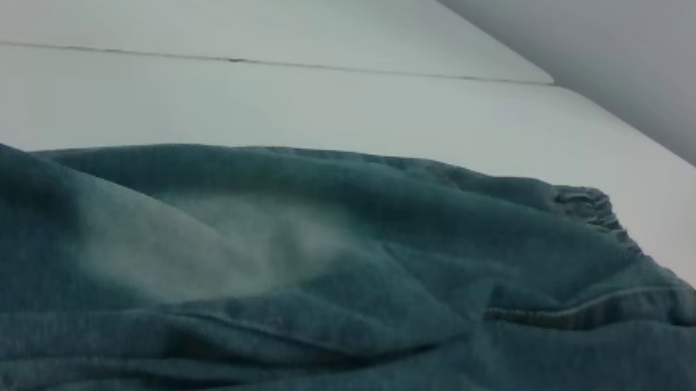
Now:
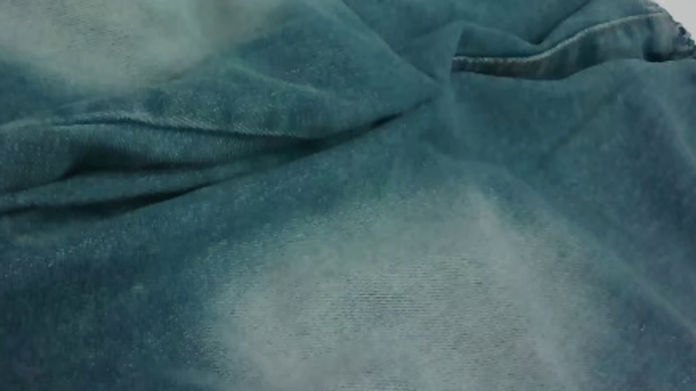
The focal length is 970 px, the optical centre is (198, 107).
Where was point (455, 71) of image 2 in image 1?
[490, 319]
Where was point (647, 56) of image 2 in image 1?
[671, 321]
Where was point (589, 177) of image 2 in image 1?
out of view
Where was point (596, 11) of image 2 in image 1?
[620, 280]
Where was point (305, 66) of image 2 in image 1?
[354, 298]
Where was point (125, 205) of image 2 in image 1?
[205, 387]
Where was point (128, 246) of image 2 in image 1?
out of view
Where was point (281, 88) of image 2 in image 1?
[333, 311]
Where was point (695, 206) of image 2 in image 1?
out of view
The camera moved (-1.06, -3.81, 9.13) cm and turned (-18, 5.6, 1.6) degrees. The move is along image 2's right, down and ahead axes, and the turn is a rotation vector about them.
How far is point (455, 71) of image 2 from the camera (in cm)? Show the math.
Same point in image 1: (490, 319)
Lens distortion: small
Without the rotation = (490, 319) rotated by (18, -5.6, -1.6) degrees = (386, 3)
Disparity in x = 386 − 455 = -69 px
Pixels from centre = 386 − 198 = 188 px
Depth = (focal length × move right − pixels from centre × move ahead) / disparity = (970 × (-1.06) − 188 × 9.13) / (-69) = (-1028.2 − 1716.44) / (-69) = -2744.64 / (-69) = 39.8 cm
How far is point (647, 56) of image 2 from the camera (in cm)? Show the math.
Same point in image 1: (671, 321)
Lens distortion: too large to triangulate
Depth ≈ 45.2 cm
